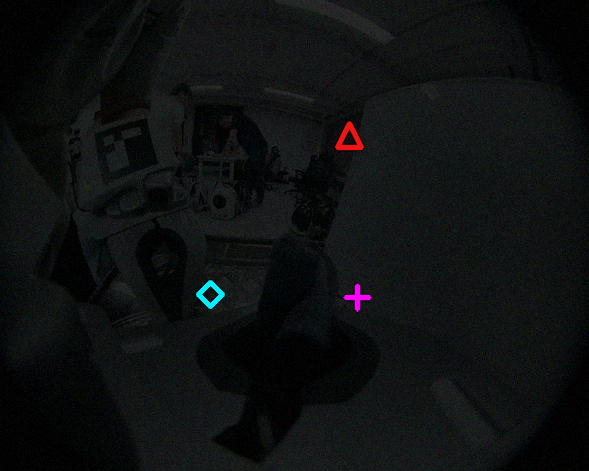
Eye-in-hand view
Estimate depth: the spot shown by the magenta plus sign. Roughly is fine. 6 in
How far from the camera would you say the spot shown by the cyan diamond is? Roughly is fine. 6 in
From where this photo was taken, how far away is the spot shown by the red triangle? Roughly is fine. 122 in
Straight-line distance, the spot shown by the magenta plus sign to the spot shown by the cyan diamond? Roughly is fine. 7 in
